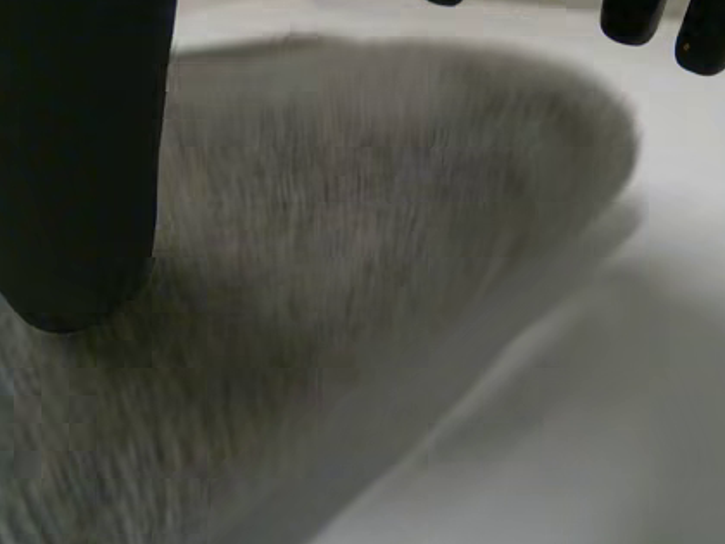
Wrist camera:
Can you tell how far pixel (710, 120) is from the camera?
Approximately 39.8 cm.
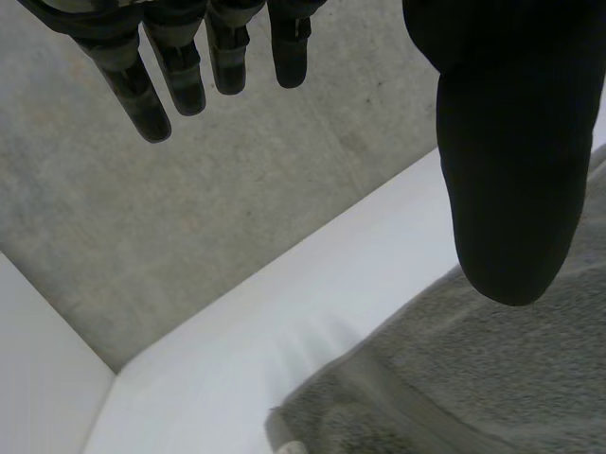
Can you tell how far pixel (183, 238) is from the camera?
Approximately 66.2 cm.
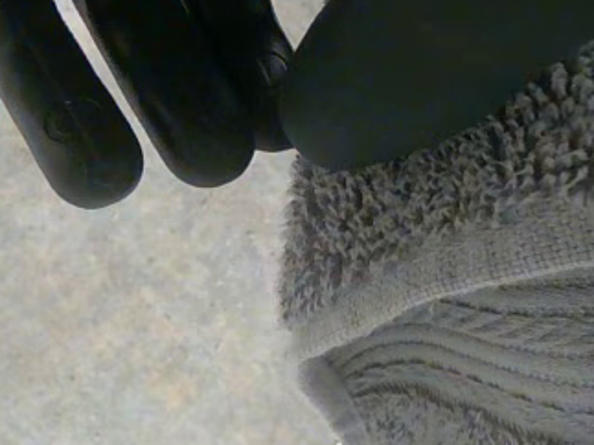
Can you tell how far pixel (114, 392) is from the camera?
Approximately 66.9 cm.
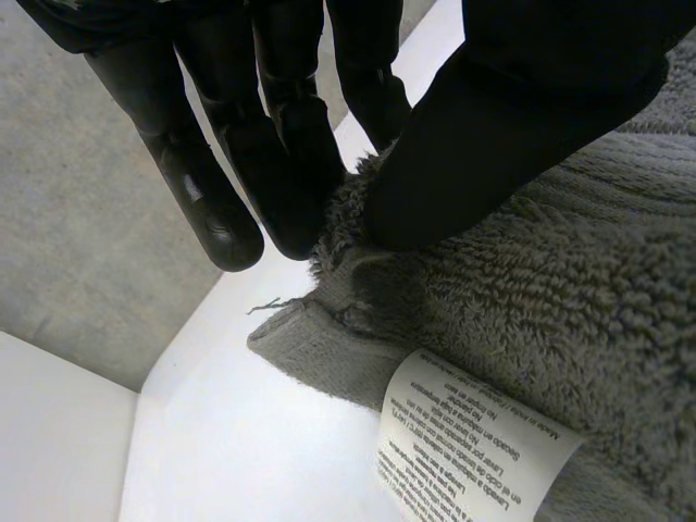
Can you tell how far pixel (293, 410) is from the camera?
Approximately 26.0 cm.
